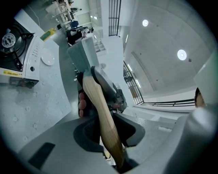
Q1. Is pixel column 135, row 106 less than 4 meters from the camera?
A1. Yes.

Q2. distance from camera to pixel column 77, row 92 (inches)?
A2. Maybe 82.1 inches.

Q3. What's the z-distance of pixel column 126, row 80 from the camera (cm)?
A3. The camera is 437.6 centimeters from pixel column 126, row 80.

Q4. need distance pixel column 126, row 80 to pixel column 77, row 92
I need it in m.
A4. About 3.884 meters.

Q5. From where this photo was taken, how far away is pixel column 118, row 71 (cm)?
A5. It's about 251.3 centimeters away.

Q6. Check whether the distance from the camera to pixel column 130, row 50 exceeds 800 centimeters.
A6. No.

